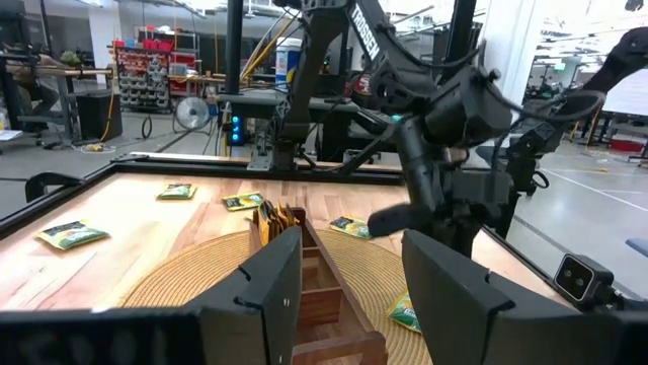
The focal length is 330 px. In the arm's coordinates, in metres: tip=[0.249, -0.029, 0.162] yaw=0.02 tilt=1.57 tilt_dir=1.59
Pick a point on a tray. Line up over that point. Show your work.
Tray: at (327, 300)
Where the gripper would land: below the image
Offset right in the image ≈ 0.004 m
Offset up in the image ≈ 0.151 m
Image right, in the arm's axes = (cos(yaw), sin(yaw)) = (cos(0.02), sin(0.02)) = (1.000, 0.020)
Image up, in the arm's axes = (-sin(yaw), cos(yaw)) = (-0.020, 1.000)
Move = offset right × image right + offset up × image up = 0.004 × (1.000, 0.020) + 0.151 × (-0.020, 1.000) = (0.001, 0.151) m
Target = tip + move = (0.249, -0.029) + (0.001, 0.151) = (0.250, 0.122) m
Length of the move = √(0.001² + 0.151²) = 0.151 m
Lined up already (within 0.02 m)? 0.151 ≥ 0.02, so no
